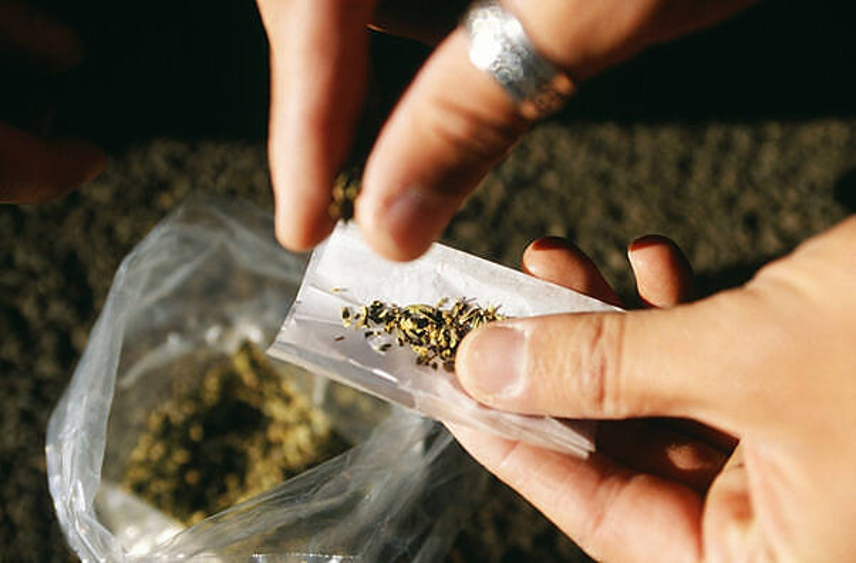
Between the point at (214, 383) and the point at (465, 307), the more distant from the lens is the point at (214, 383).
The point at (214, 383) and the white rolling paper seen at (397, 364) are 0.095 m apart.
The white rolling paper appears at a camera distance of 0.190 m.
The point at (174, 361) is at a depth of 0.272 m.
